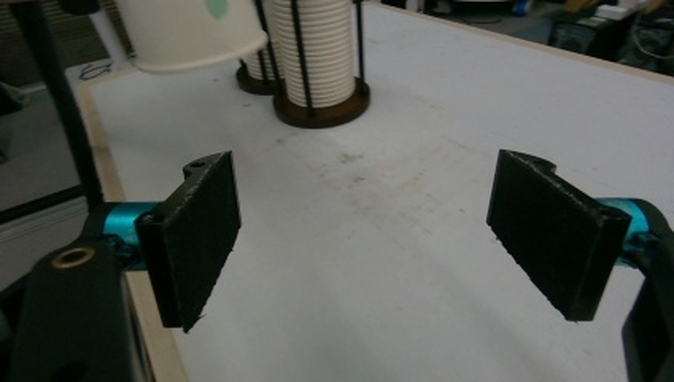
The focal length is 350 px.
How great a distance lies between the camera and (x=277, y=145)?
32.9 cm

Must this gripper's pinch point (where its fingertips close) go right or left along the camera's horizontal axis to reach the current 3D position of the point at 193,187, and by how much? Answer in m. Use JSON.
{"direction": "left", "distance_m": 0.044}

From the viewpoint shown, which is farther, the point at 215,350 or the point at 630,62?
the point at 630,62

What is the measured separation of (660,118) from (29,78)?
128.48 inches

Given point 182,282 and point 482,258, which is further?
point 482,258

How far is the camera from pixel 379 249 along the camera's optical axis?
22.8 cm

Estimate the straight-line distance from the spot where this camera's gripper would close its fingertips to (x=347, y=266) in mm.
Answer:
115

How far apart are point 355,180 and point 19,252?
54.88 inches

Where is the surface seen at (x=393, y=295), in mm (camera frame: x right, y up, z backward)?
(33, -61, -202)

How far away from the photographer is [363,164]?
11.69 inches

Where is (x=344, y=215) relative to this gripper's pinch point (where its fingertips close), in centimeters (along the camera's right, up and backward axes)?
(-0.3, -1.2, -14.1)

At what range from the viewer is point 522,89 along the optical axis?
1.224 feet

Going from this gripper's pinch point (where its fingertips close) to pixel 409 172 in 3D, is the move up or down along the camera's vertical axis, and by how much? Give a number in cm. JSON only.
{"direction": "up", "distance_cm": 2.1}

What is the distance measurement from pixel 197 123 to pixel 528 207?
35.5 centimetres

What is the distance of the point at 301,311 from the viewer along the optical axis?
199 millimetres

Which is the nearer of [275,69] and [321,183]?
[321,183]

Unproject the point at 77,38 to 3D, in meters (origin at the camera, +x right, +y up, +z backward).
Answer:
(-1.422, 0.830, -1.880)

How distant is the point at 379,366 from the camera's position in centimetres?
17.3

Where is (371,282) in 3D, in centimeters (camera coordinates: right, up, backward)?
(2.1, -5.6, -21.0)

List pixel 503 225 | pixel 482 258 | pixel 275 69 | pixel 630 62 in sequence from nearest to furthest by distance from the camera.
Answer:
pixel 503 225 < pixel 482 258 < pixel 275 69 < pixel 630 62

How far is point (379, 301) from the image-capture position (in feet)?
0.66

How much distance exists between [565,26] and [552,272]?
165.9 centimetres

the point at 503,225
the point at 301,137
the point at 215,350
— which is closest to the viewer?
the point at 503,225

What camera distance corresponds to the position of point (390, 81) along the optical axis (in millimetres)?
412

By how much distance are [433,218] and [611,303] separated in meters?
0.11

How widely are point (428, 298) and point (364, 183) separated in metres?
0.11

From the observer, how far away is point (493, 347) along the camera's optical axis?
17.5 centimetres
